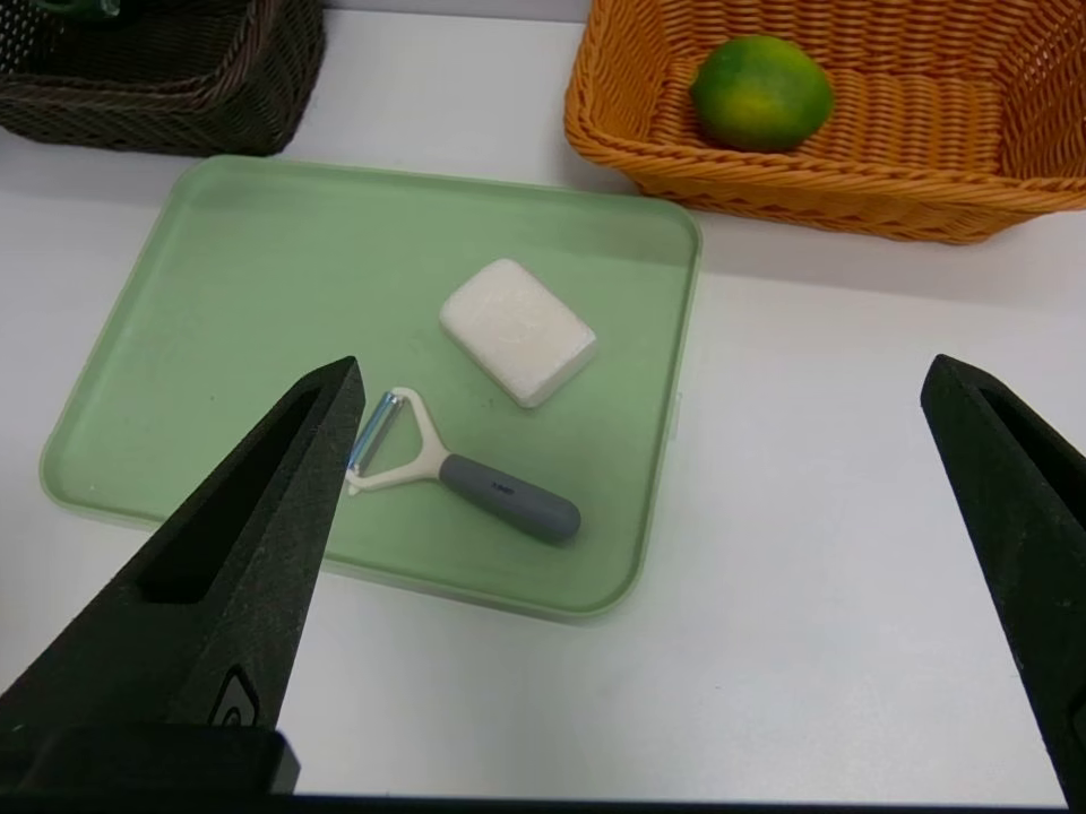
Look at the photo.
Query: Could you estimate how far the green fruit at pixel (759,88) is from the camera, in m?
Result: About 0.424 m.
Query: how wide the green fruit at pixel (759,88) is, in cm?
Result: About 7.6 cm.
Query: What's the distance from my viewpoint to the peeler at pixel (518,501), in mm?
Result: About 399 mm.
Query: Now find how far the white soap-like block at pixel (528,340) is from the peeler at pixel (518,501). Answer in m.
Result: About 0.096 m.
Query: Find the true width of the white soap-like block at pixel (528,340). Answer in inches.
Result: About 2.4 in.
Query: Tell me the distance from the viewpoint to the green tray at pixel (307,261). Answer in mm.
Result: About 503 mm.
